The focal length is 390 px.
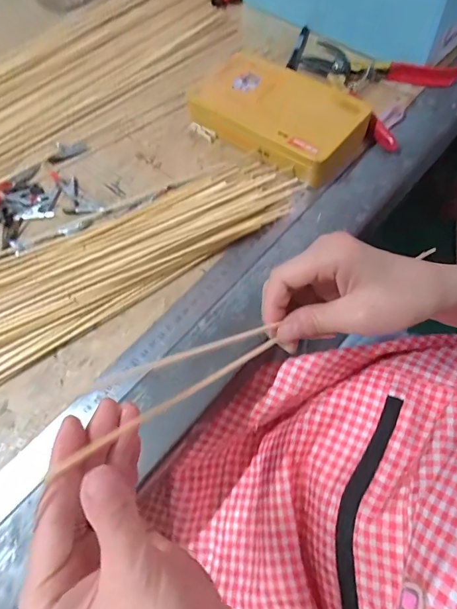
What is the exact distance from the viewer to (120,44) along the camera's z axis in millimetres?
505

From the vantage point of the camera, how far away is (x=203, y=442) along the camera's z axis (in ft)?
1.174

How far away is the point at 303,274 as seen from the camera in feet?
0.792

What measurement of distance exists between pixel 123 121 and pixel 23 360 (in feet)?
0.978

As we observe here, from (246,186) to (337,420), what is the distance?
0.763 feet

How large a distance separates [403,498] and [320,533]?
0.262 feet

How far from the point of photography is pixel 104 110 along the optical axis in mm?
471

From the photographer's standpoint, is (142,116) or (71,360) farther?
(142,116)

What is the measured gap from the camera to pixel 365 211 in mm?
376

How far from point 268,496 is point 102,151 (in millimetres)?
395

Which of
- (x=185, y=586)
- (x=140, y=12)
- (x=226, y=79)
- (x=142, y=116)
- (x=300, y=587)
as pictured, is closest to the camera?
(x=185, y=586)

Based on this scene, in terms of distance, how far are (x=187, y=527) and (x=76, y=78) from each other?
514 mm

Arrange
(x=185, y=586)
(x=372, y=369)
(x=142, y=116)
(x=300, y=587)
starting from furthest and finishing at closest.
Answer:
(x=142, y=116) > (x=372, y=369) > (x=300, y=587) > (x=185, y=586)

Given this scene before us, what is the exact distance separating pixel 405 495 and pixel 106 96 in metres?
0.521

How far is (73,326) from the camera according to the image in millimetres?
348

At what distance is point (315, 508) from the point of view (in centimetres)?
33.2

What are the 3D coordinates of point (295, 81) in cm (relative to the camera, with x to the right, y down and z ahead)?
(7.4, -24.7, 41.1)

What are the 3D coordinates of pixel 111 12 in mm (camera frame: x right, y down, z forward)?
(-159, -401, 520)

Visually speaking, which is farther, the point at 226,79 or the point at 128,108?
the point at 128,108

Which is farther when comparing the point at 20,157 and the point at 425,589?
the point at 20,157

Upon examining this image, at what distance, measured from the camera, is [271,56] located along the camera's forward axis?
49.5 centimetres

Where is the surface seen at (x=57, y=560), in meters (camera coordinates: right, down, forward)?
(-0.077, 0.116, 0.193)

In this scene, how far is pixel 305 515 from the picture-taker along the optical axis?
0.346m
